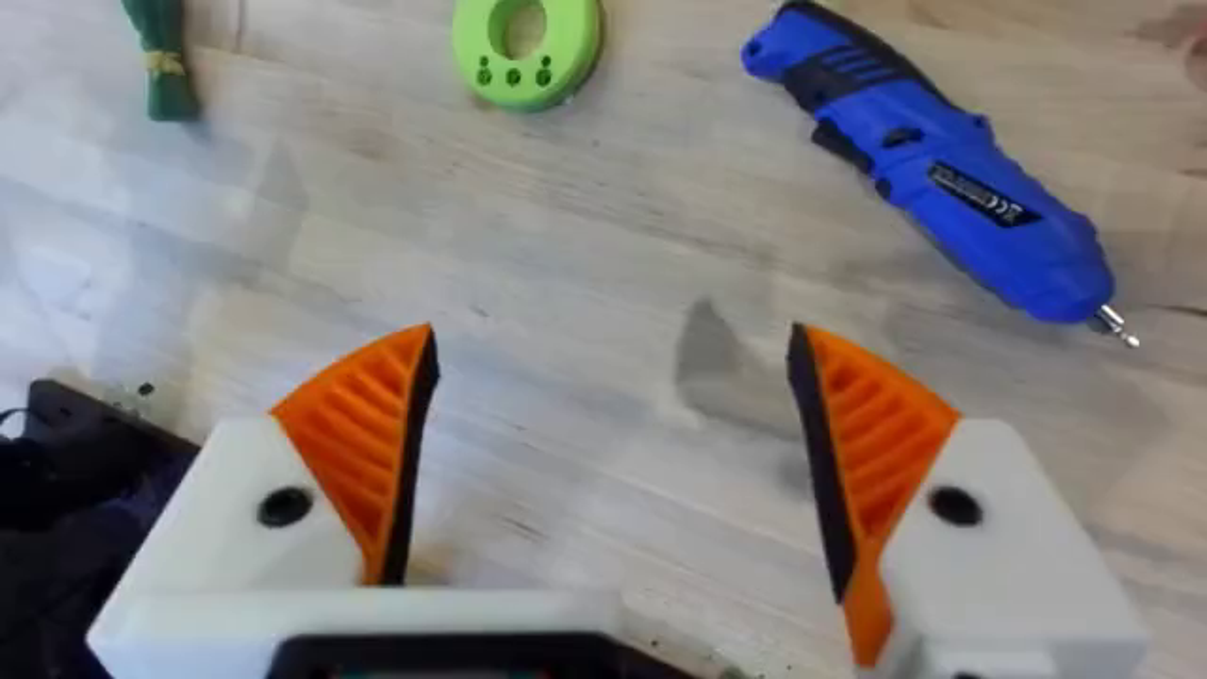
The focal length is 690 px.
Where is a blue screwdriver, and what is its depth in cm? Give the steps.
Pixel: (894, 129)
Edge pixels: (918, 222), (993, 135)
Span in the image = √((993 − 918)² + (222 − 135)²) = 115 px
Actual span ≈ 5.0 cm
Depth = focal length × actual span ÷ span in the image = 690 × 5.0 ÷ 115 = 30.0 cm
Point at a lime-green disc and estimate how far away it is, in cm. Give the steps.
Pixel: (525, 83)
Edge pixels: (455, 55), (596, 55)
Span in the image = 596 − 455 = 141 px
Actual span ≈ 8.6 cm
Depth = focal length × actual span ÷ span in the image = 690 × 8.6 ÷ 141 = 42.1 cm
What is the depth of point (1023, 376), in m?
0.35
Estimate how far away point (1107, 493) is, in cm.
33.8
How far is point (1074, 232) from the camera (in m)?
0.30
